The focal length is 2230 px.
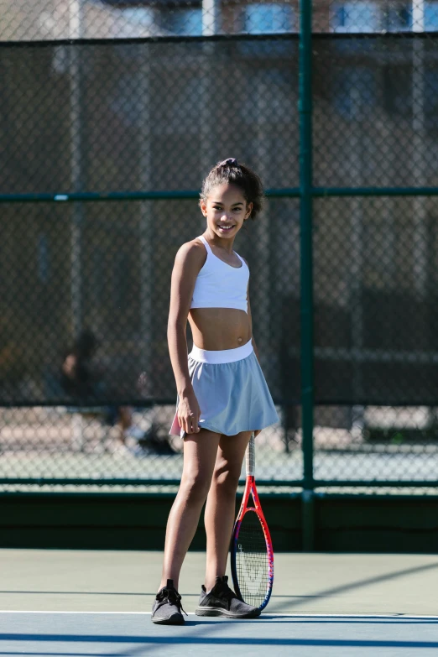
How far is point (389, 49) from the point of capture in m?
12.3

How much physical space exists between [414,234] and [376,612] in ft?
16.5

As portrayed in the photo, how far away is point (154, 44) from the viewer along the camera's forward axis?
41.3 ft

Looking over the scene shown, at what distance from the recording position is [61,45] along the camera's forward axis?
12.7 m

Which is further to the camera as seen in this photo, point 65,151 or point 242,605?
point 65,151

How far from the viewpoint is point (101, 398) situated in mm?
12930

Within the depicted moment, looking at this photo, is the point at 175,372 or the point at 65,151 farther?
the point at 65,151

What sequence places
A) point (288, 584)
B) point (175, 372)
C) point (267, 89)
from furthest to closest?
point (267, 89)
point (288, 584)
point (175, 372)

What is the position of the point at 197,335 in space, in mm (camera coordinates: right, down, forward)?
(-86, 27, 8953)

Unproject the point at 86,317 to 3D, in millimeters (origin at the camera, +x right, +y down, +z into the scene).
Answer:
(-828, -68, 13969)

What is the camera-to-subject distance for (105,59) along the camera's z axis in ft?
41.9

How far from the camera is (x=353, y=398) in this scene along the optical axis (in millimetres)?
12500

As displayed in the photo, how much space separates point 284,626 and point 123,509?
399 centimetres

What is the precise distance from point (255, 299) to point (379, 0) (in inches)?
129

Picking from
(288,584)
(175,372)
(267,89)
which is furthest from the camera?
(267,89)

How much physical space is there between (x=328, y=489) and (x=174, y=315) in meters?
7.03

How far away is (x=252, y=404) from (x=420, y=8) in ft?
14.5

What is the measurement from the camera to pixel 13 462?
77.7 ft

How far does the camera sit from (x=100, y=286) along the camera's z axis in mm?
13984

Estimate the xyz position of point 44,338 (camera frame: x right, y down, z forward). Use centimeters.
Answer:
(-103, 6, 1325)

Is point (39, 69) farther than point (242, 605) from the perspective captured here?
Yes

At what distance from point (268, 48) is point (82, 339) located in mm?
2274

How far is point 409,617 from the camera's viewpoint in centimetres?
893
